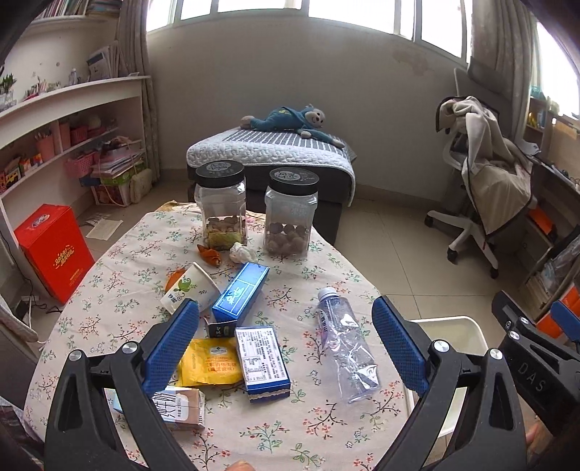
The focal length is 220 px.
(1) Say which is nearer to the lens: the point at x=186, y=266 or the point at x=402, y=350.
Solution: The point at x=402, y=350.
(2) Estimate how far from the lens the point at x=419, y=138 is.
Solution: Approximately 105.9 cm.
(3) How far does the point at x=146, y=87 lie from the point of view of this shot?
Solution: Approximately 89.7 cm.
